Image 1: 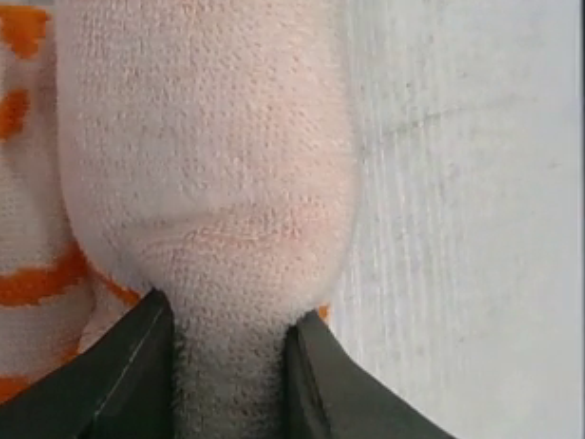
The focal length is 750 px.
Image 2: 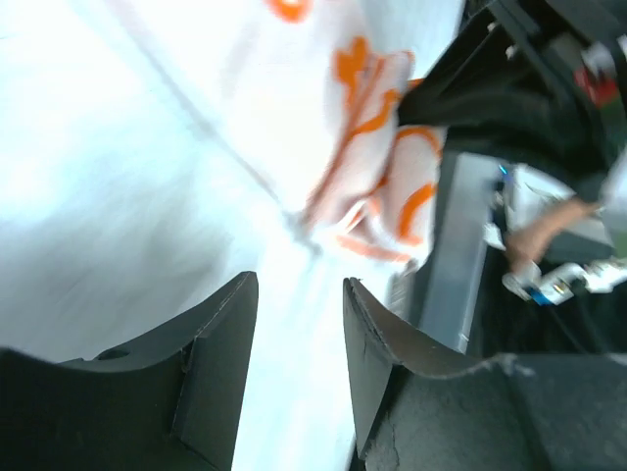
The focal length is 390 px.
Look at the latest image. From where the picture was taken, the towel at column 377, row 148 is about 210 mm away.
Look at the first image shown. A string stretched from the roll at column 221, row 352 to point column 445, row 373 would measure 131 mm.
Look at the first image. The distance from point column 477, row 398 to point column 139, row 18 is 177 mm.
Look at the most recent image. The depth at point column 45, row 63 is 98 mm.
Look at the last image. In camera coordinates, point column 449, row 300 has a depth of 631 mm.
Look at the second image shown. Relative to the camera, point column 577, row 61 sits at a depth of 146 mm.
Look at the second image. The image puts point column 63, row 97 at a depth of 102 mm.
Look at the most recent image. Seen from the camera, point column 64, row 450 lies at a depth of 43 mm.
